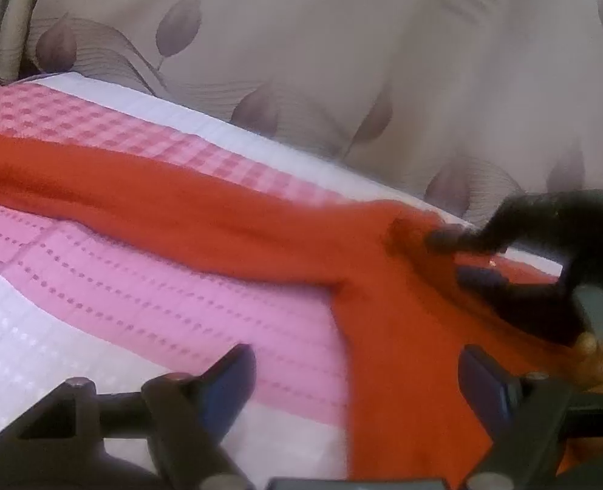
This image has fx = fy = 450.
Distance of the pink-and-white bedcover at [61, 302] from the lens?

Maybe 18.7 centimeters.

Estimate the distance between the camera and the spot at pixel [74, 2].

I'd say 44.0 centimeters.

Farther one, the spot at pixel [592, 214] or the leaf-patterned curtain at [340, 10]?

The more distant is the leaf-patterned curtain at [340, 10].

